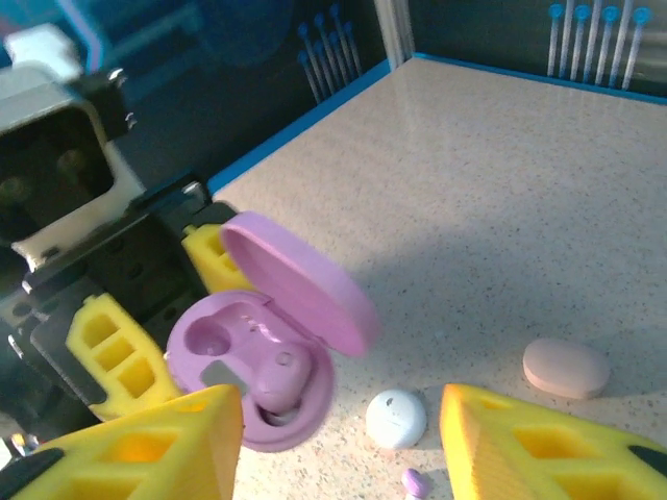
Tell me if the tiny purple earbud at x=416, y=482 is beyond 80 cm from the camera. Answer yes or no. No.
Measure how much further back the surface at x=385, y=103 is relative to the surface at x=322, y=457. 36.4 cm.
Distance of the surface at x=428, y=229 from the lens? 48.6 cm.
